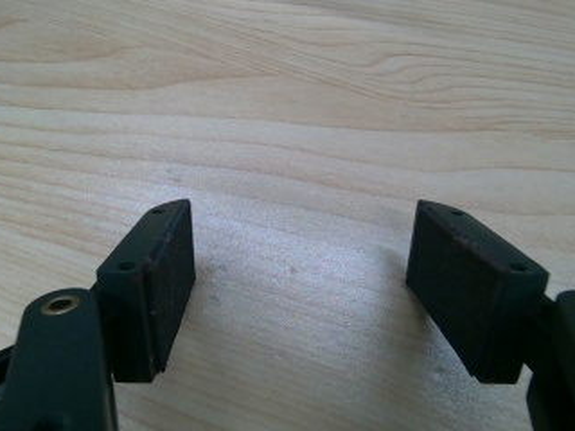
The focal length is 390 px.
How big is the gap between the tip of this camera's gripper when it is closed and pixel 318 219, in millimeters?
8

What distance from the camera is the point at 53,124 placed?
0.128 m

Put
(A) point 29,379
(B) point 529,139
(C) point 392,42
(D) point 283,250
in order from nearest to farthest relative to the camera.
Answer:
(A) point 29,379, (D) point 283,250, (B) point 529,139, (C) point 392,42

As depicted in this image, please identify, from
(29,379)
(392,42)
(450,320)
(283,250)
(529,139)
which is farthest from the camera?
(392,42)

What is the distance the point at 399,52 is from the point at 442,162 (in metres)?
0.053

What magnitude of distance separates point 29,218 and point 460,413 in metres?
0.126

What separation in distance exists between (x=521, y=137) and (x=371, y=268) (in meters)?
0.073

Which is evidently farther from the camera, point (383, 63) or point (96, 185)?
point (383, 63)

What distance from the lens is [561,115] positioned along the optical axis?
139 mm

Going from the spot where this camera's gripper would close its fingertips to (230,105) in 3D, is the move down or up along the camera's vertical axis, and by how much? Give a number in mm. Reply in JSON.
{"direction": "up", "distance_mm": 45}

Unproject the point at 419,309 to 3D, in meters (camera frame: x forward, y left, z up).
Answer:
(0.103, -0.034, -0.024)

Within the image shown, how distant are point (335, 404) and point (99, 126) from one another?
11.2 centimetres

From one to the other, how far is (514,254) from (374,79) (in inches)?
3.70

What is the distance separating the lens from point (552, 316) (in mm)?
63

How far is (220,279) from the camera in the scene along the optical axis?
0.343 feet

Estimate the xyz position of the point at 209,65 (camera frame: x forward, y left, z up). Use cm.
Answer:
(14.5, 2.9, 5.6)

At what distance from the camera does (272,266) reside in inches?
4.21

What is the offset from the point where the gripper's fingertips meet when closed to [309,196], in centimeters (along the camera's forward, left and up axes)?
(0.6, -0.3, 1.2)

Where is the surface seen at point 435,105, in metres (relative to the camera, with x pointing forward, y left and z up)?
(0.139, -0.052, 0.039)

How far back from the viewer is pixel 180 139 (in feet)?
0.417

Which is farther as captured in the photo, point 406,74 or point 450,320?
point 406,74

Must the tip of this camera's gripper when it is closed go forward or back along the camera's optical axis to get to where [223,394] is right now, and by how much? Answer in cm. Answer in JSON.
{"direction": "back", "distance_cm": 2.2}

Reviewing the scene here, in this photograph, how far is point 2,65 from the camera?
14.2 cm

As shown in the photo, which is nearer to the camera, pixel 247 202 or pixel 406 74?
pixel 247 202

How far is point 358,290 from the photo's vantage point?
105 mm

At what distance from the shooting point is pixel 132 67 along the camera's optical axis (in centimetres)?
14.3

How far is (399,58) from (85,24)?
126mm
